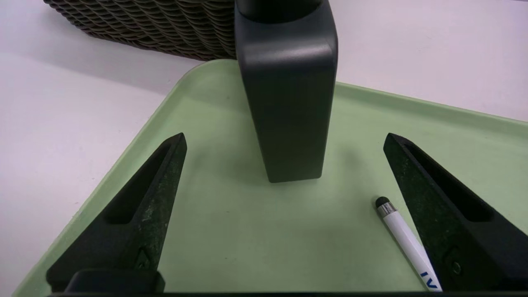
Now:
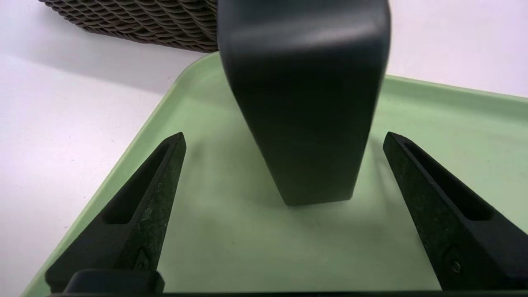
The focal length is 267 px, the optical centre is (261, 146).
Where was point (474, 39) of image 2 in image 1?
[419, 62]
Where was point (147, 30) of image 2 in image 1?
[150, 39]
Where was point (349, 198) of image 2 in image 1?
[319, 176]
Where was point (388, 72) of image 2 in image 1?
[353, 84]
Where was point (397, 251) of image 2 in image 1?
[355, 218]
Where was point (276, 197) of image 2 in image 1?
[262, 179]
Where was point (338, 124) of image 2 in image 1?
[309, 110]
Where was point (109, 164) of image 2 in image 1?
[115, 152]
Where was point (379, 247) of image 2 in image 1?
[342, 216]
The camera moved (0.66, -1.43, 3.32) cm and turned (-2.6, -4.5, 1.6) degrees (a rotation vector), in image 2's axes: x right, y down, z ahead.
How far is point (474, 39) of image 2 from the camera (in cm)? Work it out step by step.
In image 1: (419, 62)
Lens distortion: small
With the camera's turn undone = (419, 62) rotated by (2.6, 4.5, -1.6) degrees = (449, 39)
Shift in x = 449 − 474 = -25 px
Pixels from centre = 449 − 261 = 188 px
Depth = (focal length × move right − pixels from centre × move ahead) ÷ shift = (267 × 0.66 − 188 × 3.32) ÷ (-25) = (176.22 − 624.16) ÷ (-25) = -447.94 ÷ (-25) = 17.9 cm
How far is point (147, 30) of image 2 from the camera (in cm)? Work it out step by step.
In image 1: (150, 39)
Lens distortion: small
With the camera's turn undone = (150, 39) rotated by (2.6, 4.5, -1.6) degrees = (169, 31)
Shift in x = 169 − 147 = 22 px
Pixels from centre = 169 − 261 = -92 px
Depth = (focal length × move right − pixels from centre × move ahead) ÷ shift = (267 × 0.66 − (-92) × 3.32) ÷ 22 = (176.22 − (-305.44)) ÷ 22 = 481.66 ÷ 22 = 21.9 cm
